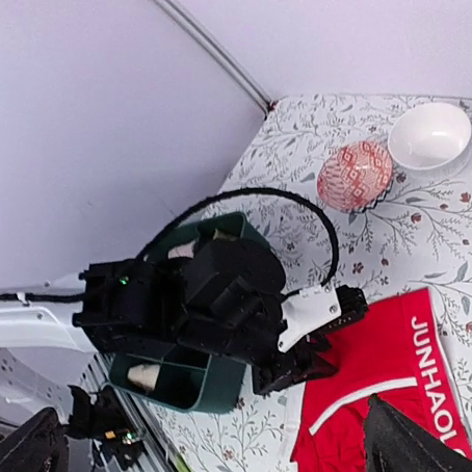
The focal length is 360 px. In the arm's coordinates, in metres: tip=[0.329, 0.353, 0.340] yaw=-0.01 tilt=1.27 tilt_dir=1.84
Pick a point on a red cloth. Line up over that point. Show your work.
Red cloth: pixel (389, 356)
Where the gripper would land: (427, 450)
Error right in the picture ≈ -0.015 m
Error up in the picture ≈ 0.118 m
Picture right, in the arm's axes = (cos(yaw), sin(yaw)) = (cos(-0.01), sin(-0.01)) = (1.000, -0.010)
Picture up, in the arm's axes = (-sin(yaw), cos(yaw)) = (0.010, 1.000)
Move = error right * picture right + error up * picture up = -0.015 * (1.000, -0.010) + 0.118 * (0.010, 1.000) = (-0.014, 0.118) m
Goal = tip + move = (0.329, 0.353) + (-0.014, 0.118) = (0.315, 0.471) m
Distance to move = sqrt((-0.014)^2 + 0.118^2) = 0.119 m
Lined up to begin with (within 0.02 m)? 0.119 >= 0.02, so no
